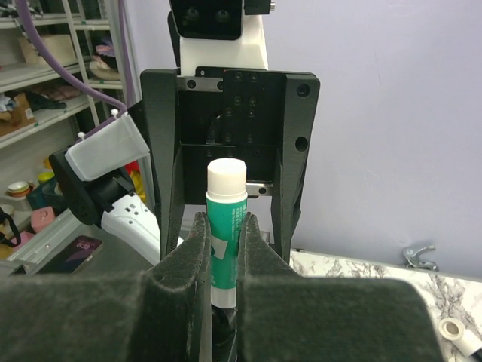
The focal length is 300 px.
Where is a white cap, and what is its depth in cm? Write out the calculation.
Pixel: (227, 173)
Edge pixels: (208, 180), (245, 180)
Span in the image = 245 - 208 = 37 px
Physical span ≈ 1.6 cm
Depth = focal length × physical span / span in the image = 300 × 1.6 / 37 = 13.0 cm
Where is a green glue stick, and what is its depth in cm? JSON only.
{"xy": [227, 195], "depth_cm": 12.7}
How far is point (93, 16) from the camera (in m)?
2.209
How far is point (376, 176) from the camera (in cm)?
61.2
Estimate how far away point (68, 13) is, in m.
2.100
